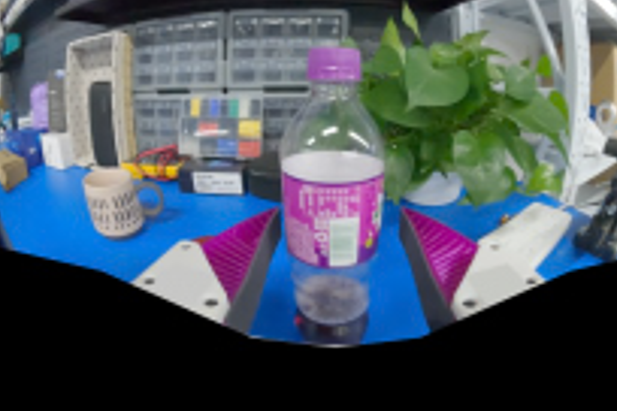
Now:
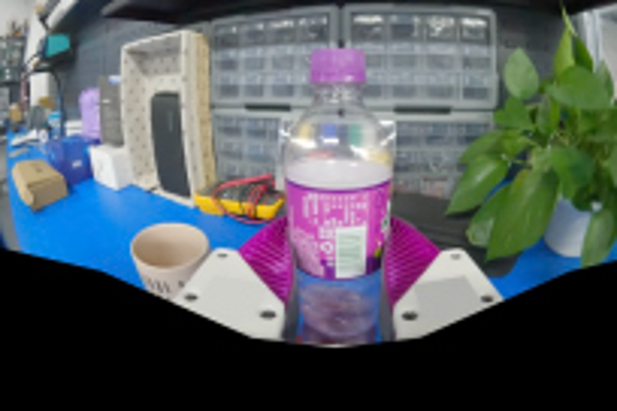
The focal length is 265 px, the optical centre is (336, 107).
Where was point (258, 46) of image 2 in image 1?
[167, 44]
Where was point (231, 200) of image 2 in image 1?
[148, 165]
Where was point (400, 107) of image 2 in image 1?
[268, 87]
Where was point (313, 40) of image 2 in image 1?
[206, 38]
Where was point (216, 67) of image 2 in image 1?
[136, 61]
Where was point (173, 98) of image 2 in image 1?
[107, 85]
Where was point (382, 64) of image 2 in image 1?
[255, 55]
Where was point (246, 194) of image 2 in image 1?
[158, 160]
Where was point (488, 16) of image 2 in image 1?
[341, 15]
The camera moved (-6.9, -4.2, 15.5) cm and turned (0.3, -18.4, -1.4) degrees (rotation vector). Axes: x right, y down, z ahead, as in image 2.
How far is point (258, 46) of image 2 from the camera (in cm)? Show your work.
Same point in image 1: (167, 44)
Lens distortion: too large to triangulate
Estimated depth ≈ 48.2 cm
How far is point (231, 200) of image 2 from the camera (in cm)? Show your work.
Same point in image 1: (148, 165)
Lens distortion: too large to triangulate
Estimated depth ≈ 42.6 cm
